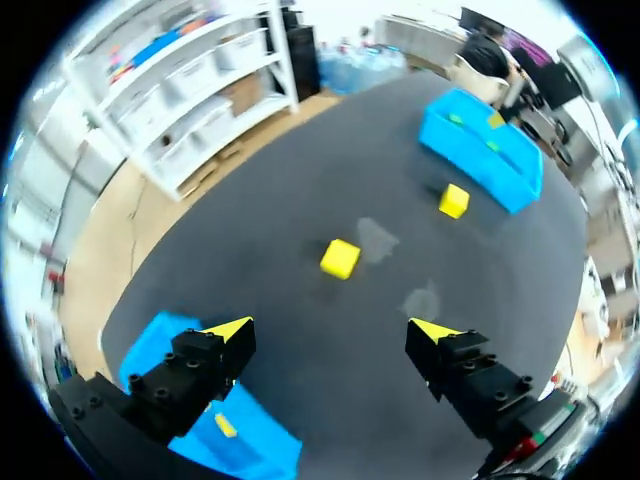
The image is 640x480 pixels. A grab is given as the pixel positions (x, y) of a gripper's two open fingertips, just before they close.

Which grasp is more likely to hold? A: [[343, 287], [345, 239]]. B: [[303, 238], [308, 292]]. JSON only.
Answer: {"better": "A", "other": "misses"}

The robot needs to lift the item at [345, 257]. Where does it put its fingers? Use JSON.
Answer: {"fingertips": [[320, 253], [362, 271]]}

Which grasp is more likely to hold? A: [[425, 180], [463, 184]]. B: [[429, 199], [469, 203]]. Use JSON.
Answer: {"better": "B", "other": "misses"}

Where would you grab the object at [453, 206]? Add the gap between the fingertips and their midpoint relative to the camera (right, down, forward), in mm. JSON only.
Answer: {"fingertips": [[435, 196], [466, 214]], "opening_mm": 55, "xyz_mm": [176, -57, 265]}

